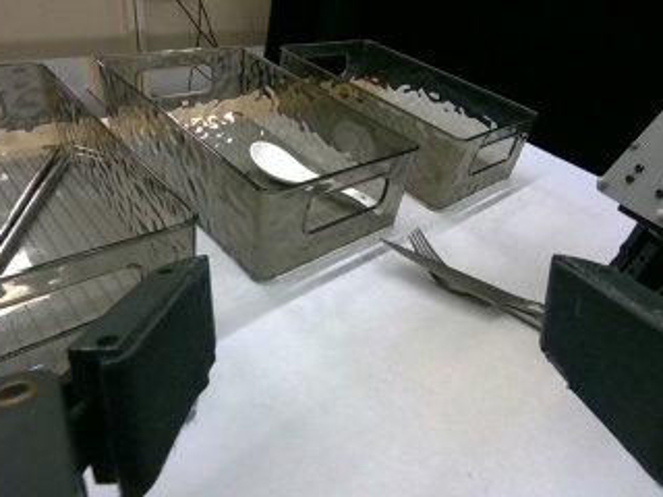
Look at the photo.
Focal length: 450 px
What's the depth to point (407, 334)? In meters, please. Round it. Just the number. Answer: 0.30
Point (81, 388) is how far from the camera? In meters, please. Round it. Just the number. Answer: 0.07
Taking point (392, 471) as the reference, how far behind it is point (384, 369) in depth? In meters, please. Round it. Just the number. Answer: 0.05
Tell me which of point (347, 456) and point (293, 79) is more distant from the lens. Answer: point (293, 79)
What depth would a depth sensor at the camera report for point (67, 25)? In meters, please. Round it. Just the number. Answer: 1.35
